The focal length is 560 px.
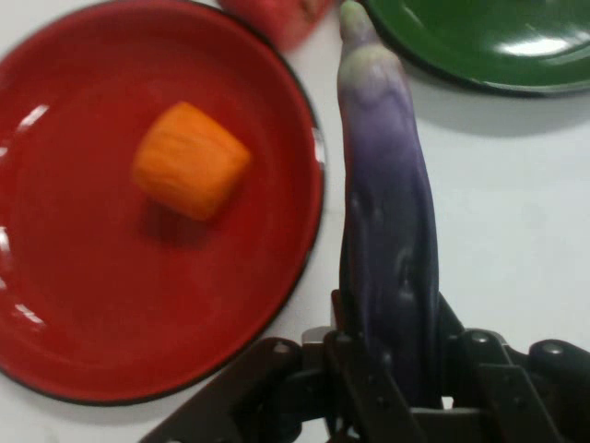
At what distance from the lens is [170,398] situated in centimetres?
29.5

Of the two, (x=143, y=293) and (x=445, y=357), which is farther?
(x=143, y=293)

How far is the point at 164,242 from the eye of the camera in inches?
12.72

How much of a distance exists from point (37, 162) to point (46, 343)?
0.110 m

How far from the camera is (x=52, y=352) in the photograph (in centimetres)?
30.6

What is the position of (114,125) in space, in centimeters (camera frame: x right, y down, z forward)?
(-11.0, -5.8, 34.3)

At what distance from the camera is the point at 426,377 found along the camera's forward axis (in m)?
0.149

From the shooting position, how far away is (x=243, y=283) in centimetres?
30.7

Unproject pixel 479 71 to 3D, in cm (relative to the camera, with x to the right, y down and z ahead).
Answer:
(10.7, -8.7, 32.6)

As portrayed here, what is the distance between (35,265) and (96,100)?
0.106 m

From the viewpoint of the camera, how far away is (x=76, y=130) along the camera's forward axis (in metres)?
0.345

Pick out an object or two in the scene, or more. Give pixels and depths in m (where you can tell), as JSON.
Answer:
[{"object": "red plate", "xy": [84, 305], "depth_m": 0.320}, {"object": "orange chunk", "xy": [189, 160], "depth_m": 0.288}, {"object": "eggplant", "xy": [387, 203]}, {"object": "green plate", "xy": [479, 41], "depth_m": 0.334}]

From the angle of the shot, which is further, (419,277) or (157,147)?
(157,147)

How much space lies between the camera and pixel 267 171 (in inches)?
12.70

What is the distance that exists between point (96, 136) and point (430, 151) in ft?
0.659

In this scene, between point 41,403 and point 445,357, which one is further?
point 41,403

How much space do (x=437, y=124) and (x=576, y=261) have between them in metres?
0.107

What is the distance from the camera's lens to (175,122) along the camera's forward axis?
0.956ft
